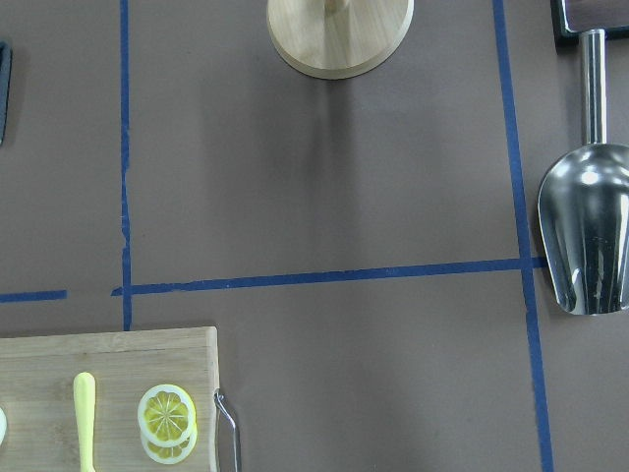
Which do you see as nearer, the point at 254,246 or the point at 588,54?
the point at 588,54

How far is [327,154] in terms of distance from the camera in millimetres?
461

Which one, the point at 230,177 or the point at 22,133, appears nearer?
the point at 230,177

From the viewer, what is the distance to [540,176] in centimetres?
42.4

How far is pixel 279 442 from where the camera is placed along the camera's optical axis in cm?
44.2

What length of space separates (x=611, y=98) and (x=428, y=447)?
14.35 inches

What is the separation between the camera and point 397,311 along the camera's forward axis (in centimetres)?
43.5

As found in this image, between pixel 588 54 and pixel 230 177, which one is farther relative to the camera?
pixel 230 177

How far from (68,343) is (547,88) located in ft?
1.778

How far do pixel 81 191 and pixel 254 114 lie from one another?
213mm

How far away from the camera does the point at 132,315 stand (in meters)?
0.481

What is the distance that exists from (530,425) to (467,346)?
0.281 feet

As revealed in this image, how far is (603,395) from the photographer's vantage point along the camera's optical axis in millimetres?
398

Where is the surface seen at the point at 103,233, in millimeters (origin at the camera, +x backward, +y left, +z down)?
(-496, 231, -1)

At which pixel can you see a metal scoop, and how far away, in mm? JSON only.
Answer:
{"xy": [587, 231], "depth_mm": 385}

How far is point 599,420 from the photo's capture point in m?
0.397

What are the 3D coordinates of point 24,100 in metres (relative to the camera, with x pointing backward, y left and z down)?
(-0.529, 0.341, -0.156)

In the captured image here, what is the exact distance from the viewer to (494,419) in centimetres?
41.1
